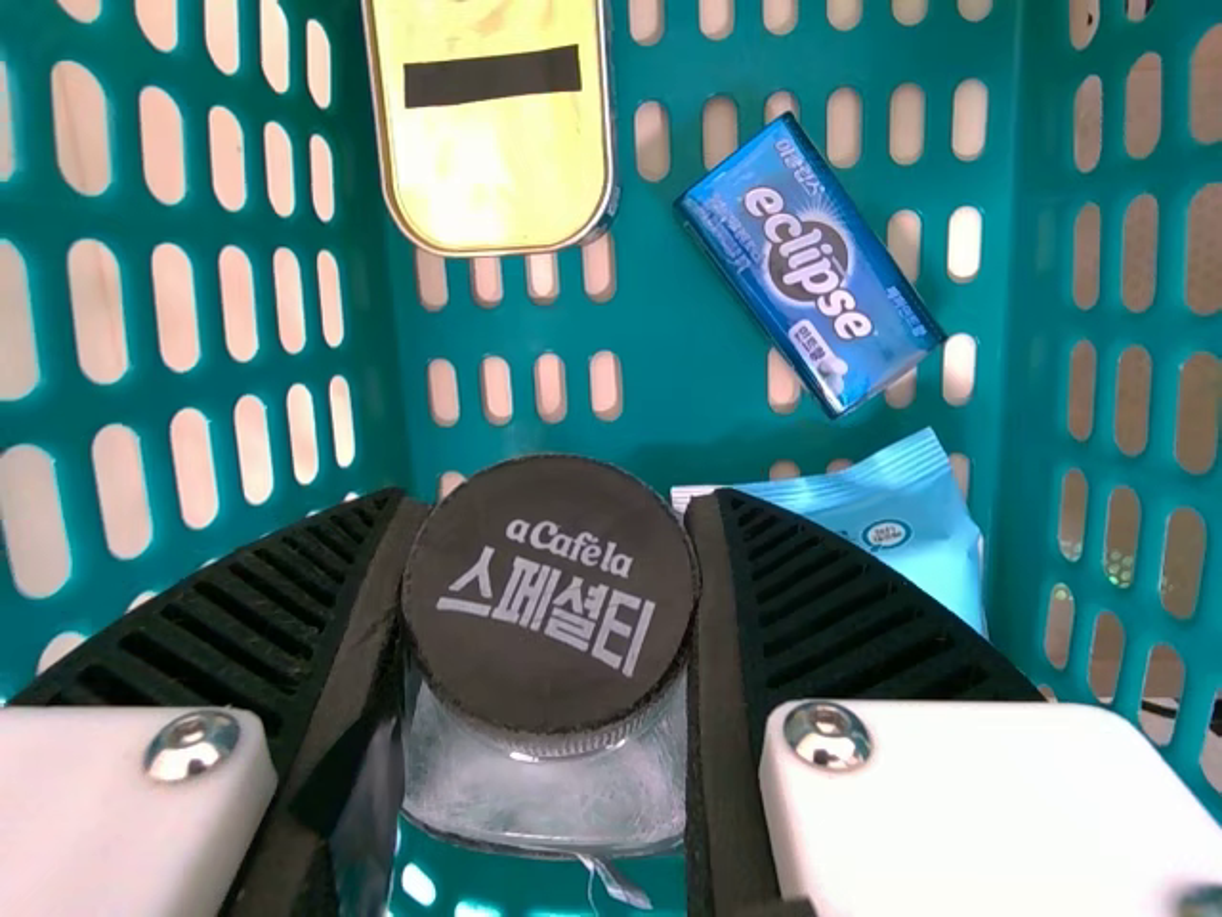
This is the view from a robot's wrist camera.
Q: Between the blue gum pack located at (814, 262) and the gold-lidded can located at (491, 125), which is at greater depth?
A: blue gum pack
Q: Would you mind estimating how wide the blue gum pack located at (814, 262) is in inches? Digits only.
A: 1.5
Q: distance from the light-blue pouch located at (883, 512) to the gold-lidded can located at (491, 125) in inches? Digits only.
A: 5.8
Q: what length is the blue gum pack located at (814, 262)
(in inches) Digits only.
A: 3.0
